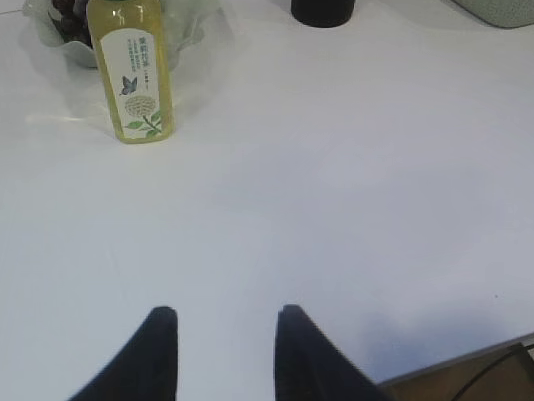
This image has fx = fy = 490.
Input: Do you need to move left to be aligned with the bottle @ x=123, y=14?
[A] No [B] Yes
Output: B
Input: Along the approach axis only, how far from the fingertips to the bottle @ x=123, y=14?
[A] 580 mm [B] 321 mm
Output: B
Input: For the tool to point directly at the bottle @ x=123, y=14, does it move up or down in the camera picture?
[A] up [B] down
Output: A
